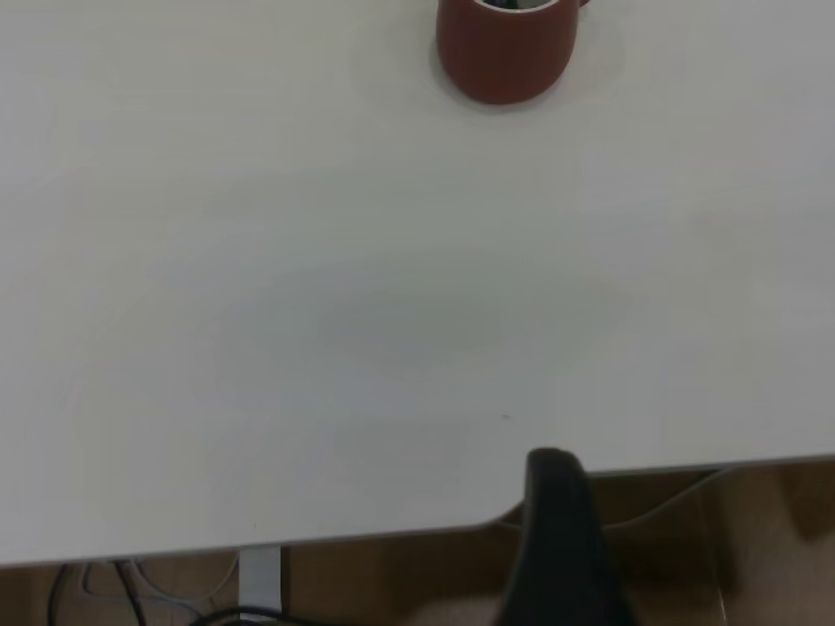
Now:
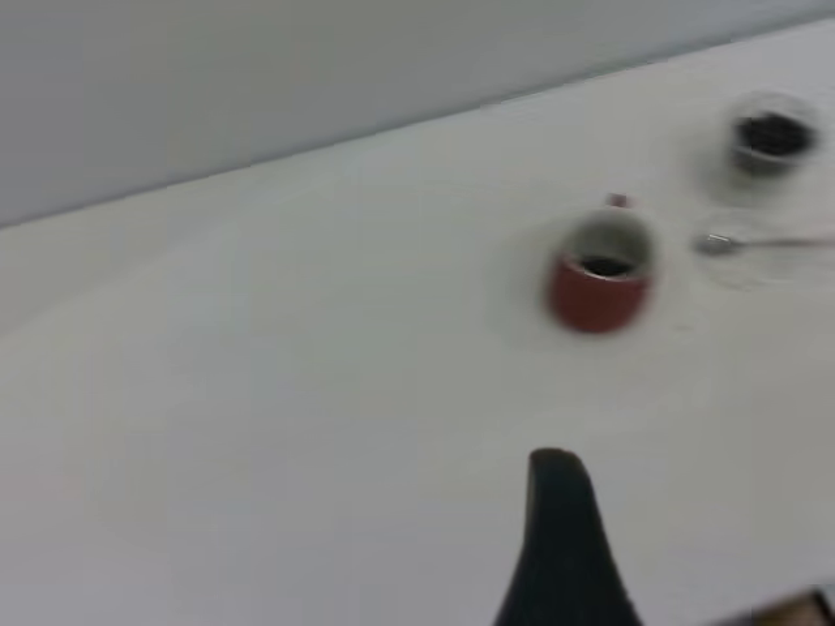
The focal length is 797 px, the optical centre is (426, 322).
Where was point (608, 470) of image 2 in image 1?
[706, 239]
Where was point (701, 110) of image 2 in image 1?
out of view
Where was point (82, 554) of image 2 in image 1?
[44, 190]
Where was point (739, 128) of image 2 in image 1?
out of view
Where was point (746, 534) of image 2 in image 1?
out of view
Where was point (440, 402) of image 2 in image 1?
[513, 118]
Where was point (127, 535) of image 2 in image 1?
[100, 181]
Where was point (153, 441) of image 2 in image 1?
[152, 84]
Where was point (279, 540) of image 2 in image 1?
[281, 229]
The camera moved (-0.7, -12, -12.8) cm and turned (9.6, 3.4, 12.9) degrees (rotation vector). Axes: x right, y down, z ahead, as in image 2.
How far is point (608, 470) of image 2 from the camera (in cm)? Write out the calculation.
Same point in image 1: (706, 239)
Lens distortion: small
With the camera's turn undone = (706, 239) rotated by (-9.6, -3.4, -12.9) degrees = (642, 319)
Shift in y = 319 - 470 = -151 px
Pixels from centre = 319 - 322 = -3 px
Depth = (focal length · move down - pixels from centre · move ahead) / shift = (797 · (-12) - (-3) · (-12.8)) / (-151) = (-9564 - 38.4) / (-151) = -9602.4 / (-151) = 63.6 cm
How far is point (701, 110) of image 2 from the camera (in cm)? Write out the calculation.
Same point in image 1: out of view, so can't triangulate
Depth ≈ 84.2 cm
